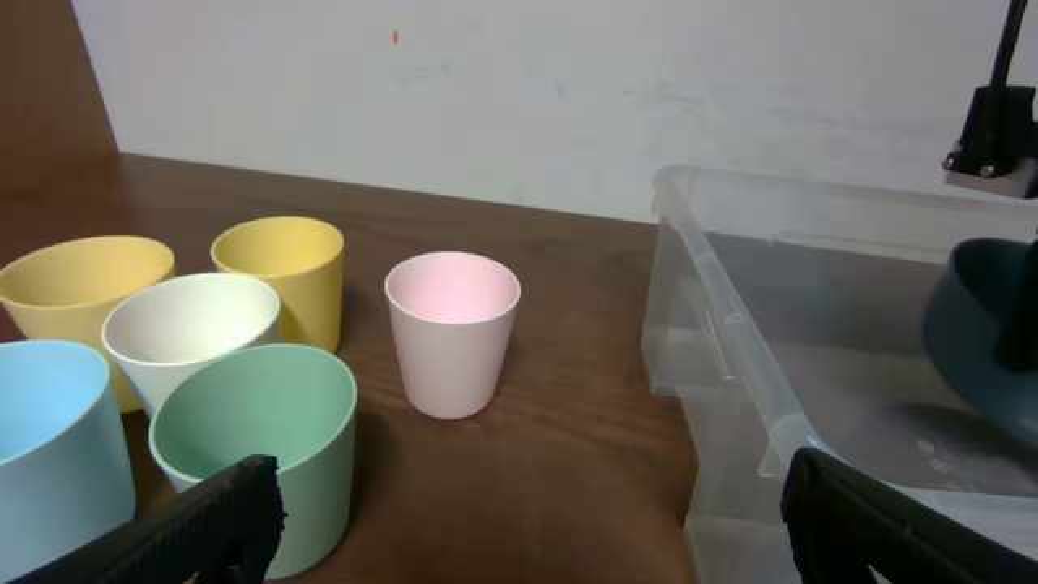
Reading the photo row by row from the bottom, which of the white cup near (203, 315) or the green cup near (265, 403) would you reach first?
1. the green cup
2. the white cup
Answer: 1.
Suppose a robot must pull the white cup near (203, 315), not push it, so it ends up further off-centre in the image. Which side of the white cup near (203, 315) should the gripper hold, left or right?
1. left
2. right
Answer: 1.
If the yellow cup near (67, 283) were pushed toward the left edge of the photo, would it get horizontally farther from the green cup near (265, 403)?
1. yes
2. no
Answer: 1.
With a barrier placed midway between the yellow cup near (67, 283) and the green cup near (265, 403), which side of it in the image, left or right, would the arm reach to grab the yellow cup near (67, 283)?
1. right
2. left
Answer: 2.
